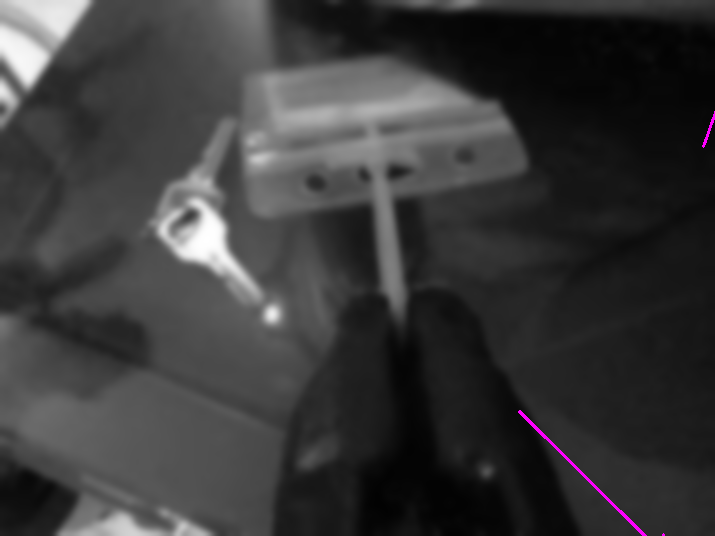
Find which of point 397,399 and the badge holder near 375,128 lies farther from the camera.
Between point 397,399 and the badge holder near 375,128, the object deeper in the scene is the badge holder near 375,128.
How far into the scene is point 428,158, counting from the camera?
From where the picture was taken, point 428,158 is about 12.8cm away.
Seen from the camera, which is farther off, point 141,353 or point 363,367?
For point 141,353 versus point 363,367, the deeper object is point 141,353.
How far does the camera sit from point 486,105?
Point 486,105 appears at a camera distance of 14.4cm.
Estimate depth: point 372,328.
The z-distance from the camera to point 372,328 is 7.6cm.
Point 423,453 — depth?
The range from the camera to point 423,453 is 6.1cm.
